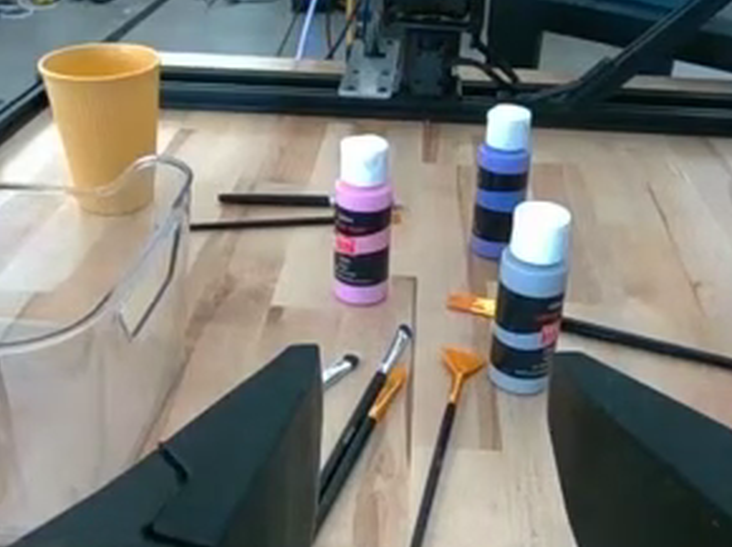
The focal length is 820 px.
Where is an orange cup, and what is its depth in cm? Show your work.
Pixel: (99, 76)
Edge pixels: (56, 128), (155, 128)
Size in the image = 155 - 56 = 99 px
Physical size: about 6.6 cm
Distance = focal length * physical size / size in the image = 820 * 6.6 / 99 = 54.7 cm
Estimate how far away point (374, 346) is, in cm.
44.6
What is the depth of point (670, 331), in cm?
47.4
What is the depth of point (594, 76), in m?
0.718
